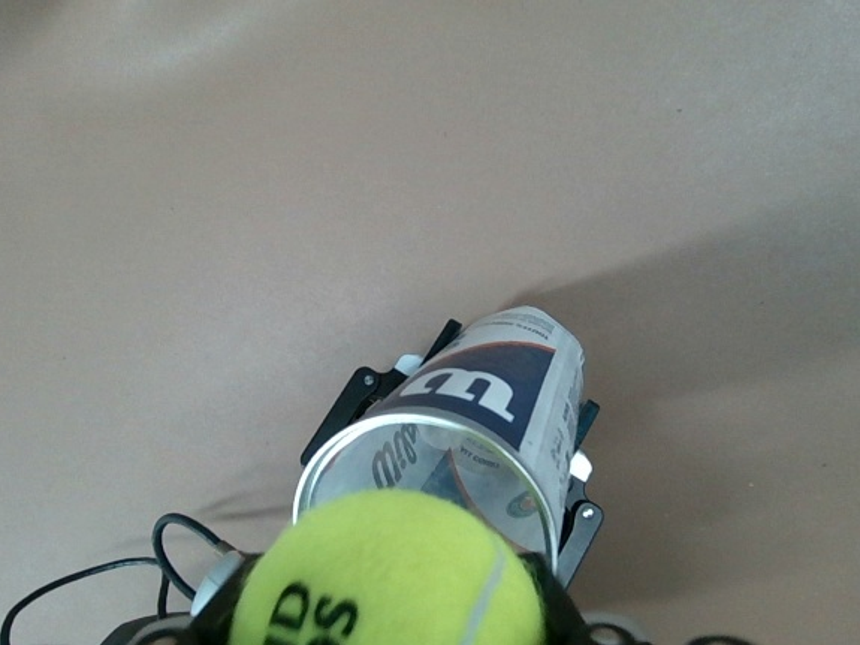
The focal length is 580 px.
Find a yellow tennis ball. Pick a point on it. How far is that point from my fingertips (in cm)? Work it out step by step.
Where the fingertips would meet: pixel (396, 572), depth ~ 16.4 cm
Yellow tennis ball: pixel (389, 606), depth ~ 10.7 cm
Forward = object depth - fingertip depth = 10.7 - 16.4 = -5.7 cm
Right of the fingertips ~ 0.3 cm
Down from the fingertips ~ -1.4 cm
Total distance = sqrt(forward**2 + right**2 + down**2) = sqrt((-5.7)**2 + 0.3**2 + (-1.4)**2) = 5.9 cm
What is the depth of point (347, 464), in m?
0.19
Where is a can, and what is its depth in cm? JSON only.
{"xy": [476, 433], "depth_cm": 15.3}
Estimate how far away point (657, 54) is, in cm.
29.2
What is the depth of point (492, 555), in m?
0.12
